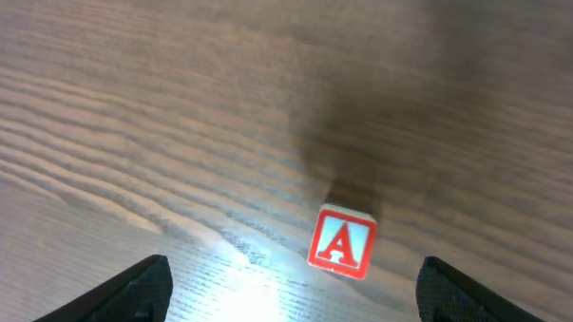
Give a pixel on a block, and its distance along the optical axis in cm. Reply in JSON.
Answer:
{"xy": [343, 243], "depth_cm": 15.3}

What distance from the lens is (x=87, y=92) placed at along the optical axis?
0.214m

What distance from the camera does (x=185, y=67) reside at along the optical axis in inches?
8.02

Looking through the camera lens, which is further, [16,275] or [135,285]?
[16,275]

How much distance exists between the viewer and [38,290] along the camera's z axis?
21.2 centimetres

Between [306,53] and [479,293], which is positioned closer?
[479,293]

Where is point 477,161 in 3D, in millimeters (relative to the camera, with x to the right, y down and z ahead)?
(109, 1, 174)

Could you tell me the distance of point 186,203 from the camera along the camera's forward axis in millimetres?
199

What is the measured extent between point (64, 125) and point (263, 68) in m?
0.146

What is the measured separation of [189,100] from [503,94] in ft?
0.622

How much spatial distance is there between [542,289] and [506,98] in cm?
10.8

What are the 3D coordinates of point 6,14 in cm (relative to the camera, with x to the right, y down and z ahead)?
(-20.4, -10.7, 22.8)

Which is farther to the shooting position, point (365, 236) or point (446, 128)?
point (446, 128)

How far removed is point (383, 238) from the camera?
7.07 inches

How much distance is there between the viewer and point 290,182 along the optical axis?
0.189 meters

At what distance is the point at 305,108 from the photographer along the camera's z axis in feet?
0.624

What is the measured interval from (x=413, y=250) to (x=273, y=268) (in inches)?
3.31

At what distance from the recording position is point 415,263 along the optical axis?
0.176m
